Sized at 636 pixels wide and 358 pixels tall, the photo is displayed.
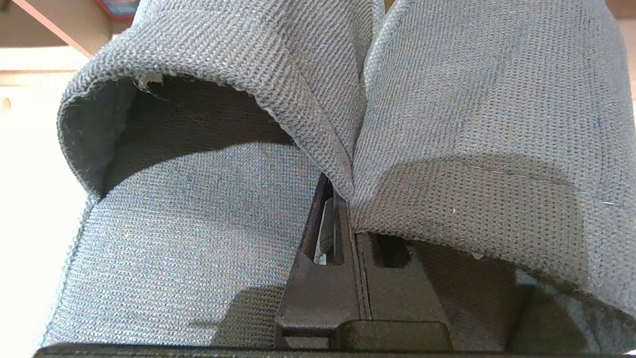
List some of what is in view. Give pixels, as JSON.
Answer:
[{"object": "slippers", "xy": [208, 214]}]

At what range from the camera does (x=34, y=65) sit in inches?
25.54
